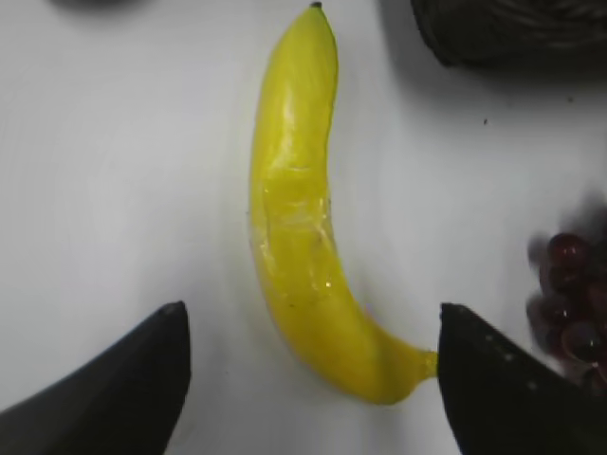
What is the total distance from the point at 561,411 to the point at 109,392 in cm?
7.2

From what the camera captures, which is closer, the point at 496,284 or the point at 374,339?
the point at 374,339

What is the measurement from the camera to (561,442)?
65 millimetres

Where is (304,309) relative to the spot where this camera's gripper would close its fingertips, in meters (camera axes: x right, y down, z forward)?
(-0.003, 0.007, 0.072)

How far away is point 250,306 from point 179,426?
2.43 inches

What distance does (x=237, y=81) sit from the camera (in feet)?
0.75

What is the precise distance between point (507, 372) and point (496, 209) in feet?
0.59

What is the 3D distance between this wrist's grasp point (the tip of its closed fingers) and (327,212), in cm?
8.6

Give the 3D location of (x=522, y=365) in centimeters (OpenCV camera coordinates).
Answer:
(4.0, 2.8, 8.7)

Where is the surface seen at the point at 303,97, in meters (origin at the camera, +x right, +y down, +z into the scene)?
(-0.001, -0.050, 0.197)

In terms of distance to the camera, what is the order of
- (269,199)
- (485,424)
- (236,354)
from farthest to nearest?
(236,354) > (269,199) > (485,424)

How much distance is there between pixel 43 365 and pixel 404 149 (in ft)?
0.65

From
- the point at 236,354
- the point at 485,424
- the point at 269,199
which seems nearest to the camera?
the point at 485,424

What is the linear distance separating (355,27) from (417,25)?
0.03 metres

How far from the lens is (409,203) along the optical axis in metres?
0.24

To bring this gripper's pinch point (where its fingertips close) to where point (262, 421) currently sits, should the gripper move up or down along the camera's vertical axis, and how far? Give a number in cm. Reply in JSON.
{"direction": "down", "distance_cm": 6.5}

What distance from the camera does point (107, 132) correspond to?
0.22 metres

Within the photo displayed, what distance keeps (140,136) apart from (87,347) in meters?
0.10

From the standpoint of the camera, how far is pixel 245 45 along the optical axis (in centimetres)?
23.1

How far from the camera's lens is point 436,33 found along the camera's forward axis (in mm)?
219

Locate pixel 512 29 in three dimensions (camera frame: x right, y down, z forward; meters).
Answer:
(0.074, -0.066, 0.169)

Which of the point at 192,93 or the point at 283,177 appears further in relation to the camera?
the point at 192,93

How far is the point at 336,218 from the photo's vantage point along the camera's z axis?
233mm

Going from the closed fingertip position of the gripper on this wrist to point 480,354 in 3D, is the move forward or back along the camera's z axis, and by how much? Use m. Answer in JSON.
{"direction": "back", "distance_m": 0.027}

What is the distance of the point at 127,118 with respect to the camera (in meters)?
0.22

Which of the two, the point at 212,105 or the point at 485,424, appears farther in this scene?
the point at 212,105

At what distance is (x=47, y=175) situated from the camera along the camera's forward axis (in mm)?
211
